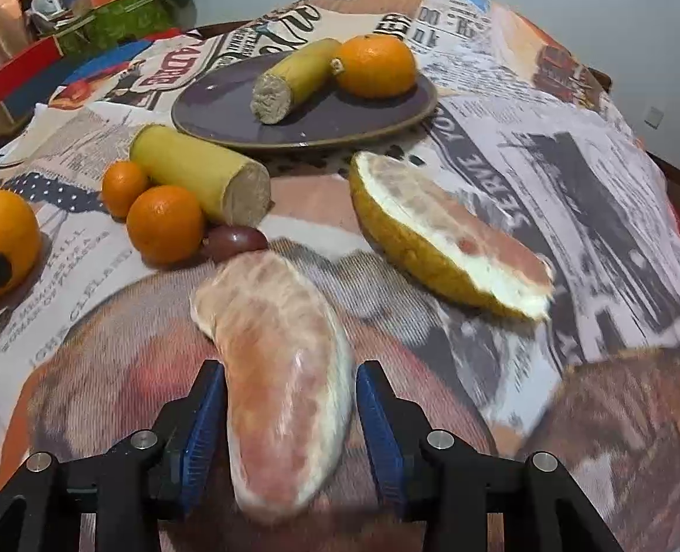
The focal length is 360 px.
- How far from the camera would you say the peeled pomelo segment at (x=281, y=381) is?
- 4.0 inches.
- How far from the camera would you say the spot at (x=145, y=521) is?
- 1.8 inches.
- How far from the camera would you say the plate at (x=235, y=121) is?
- 9.2 inches.
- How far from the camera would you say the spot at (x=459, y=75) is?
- 12.2 inches.
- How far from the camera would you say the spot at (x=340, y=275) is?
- 6.1 inches.
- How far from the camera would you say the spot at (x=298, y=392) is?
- 3.9 inches.
